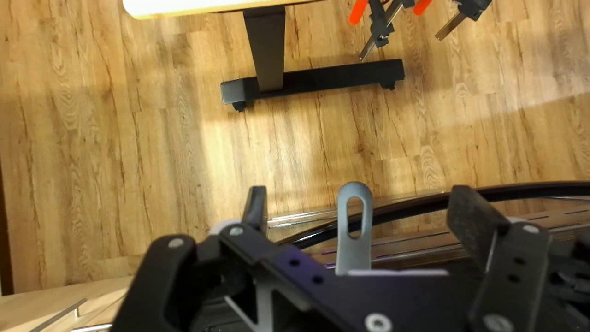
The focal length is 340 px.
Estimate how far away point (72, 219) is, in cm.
121.5
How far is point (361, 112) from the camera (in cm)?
129.6
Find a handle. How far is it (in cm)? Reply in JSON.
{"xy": [353, 254], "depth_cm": 27.1}
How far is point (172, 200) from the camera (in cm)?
123.9
